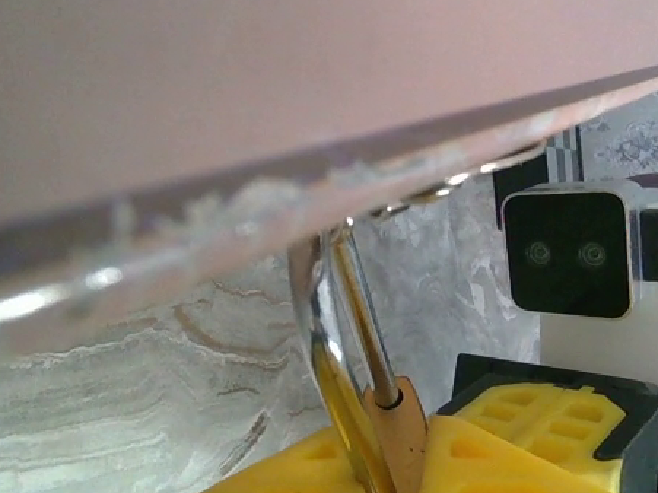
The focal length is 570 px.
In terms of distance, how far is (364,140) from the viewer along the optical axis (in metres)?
0.06

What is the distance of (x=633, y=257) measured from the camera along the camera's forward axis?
0.549 ft

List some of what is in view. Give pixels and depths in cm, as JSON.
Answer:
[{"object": "padlock", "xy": [410, 432], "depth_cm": 8.3}]

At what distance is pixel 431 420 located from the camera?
87 millimetres

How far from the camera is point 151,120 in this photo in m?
0.05

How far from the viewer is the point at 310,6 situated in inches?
2.20

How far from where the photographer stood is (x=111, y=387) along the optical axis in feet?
0.45

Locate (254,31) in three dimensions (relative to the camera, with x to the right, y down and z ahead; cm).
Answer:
(-0.7, -1.9, 5.1)

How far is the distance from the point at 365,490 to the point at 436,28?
0.06 metres

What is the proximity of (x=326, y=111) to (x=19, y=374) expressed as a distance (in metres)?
0.10

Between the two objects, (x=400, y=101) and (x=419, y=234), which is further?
(x=419, y=234)

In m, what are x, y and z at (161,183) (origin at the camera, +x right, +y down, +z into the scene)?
(-0.013, -0.005, 0.046)

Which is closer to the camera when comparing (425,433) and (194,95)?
(194,95)

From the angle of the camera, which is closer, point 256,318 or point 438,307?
point 256,318

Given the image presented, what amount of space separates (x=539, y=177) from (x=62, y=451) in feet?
1.17

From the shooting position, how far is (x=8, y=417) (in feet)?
0.39

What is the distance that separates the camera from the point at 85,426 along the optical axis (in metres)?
0.13

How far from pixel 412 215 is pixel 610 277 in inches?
5.09
